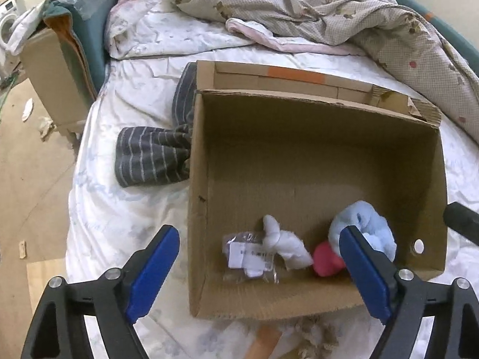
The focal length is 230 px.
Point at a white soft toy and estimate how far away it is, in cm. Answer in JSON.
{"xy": [281, 241], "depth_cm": 22.6}
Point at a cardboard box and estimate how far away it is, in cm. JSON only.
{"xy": [293, 145], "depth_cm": 29.1}
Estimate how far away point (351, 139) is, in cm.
28.0
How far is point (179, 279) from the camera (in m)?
0.225
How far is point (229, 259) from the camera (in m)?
0.232
